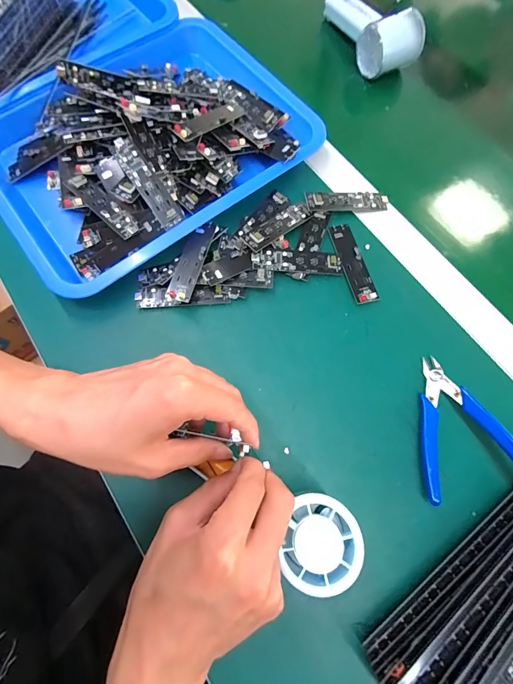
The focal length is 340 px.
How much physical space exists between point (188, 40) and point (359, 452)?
51.4 centimetres

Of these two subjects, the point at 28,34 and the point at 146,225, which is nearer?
the point at 146,225

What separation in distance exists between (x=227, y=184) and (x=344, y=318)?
0.595 ft

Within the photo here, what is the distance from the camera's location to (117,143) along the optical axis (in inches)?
12.04

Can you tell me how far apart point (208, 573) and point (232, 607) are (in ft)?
0.08

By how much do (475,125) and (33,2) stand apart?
3.910 feet

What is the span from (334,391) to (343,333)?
0.186 feet

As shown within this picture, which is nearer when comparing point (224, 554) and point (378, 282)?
point (224, 554)

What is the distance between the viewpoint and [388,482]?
0.30 metres

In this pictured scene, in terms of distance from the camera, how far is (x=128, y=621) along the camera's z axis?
19.5 cm

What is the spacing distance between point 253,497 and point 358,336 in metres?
0.19

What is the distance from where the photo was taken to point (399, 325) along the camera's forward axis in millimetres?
342

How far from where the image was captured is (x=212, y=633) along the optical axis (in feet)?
0.62

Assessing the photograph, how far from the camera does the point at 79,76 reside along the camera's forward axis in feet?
1.16

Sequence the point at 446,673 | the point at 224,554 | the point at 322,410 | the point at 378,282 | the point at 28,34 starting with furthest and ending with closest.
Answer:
the point at 28,34 → the point at 378,282 → the point at 322,410 → the point at 446,673 → the point at 224,554

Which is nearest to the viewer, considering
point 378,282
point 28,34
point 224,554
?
point 224,554

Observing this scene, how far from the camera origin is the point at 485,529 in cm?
28.4

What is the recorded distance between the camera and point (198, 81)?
1.343ft

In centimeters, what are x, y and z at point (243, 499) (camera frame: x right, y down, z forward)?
(-0.8, 9.1, 20.7)

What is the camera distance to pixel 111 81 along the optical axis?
1.177 feet

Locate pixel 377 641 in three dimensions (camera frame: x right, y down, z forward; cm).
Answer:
(8.5, 21.0, 25.9)

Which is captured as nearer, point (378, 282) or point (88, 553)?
point (378, 282)

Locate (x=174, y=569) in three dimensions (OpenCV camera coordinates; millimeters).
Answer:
(-45, 123, 191)
